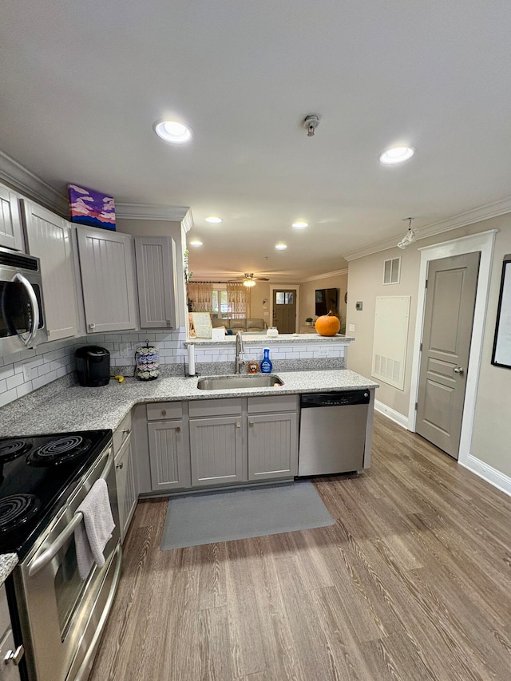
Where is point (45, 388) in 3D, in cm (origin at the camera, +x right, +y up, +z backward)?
(-153, -35, -205)

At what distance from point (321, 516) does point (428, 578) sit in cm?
71

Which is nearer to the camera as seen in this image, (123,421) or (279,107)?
(279,107)

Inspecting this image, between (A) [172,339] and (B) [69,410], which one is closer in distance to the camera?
(B) [69,410]

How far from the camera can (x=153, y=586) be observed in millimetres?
1609

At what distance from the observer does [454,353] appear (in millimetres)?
2877

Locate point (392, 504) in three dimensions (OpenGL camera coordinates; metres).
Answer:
(1.10, -1.32, -2.26)

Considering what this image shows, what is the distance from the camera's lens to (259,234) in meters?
3.46

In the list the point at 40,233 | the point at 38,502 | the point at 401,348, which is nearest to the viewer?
the point at 38,502

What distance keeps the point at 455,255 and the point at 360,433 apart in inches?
79.6

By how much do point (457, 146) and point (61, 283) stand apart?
7.93 feet

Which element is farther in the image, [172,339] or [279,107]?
[172,339]

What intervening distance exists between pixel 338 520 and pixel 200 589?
1.07 m

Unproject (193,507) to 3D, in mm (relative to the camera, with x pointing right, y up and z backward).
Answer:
(-489, -1320, -2230)

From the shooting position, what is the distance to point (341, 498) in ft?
7.67

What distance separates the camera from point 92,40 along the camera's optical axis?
893mm

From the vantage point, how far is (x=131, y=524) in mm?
2053

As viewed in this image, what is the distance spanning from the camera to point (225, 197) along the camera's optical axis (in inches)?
88.4

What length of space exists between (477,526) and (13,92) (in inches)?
141

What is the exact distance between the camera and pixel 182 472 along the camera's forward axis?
227 cm

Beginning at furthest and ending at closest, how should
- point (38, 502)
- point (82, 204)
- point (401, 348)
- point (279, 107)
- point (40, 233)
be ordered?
point (401, 348), point (82, 204), point (40, 233), point (279, 107), point (38, 502)

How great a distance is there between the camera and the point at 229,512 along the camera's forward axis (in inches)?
85.4

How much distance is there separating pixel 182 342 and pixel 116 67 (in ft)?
6.71
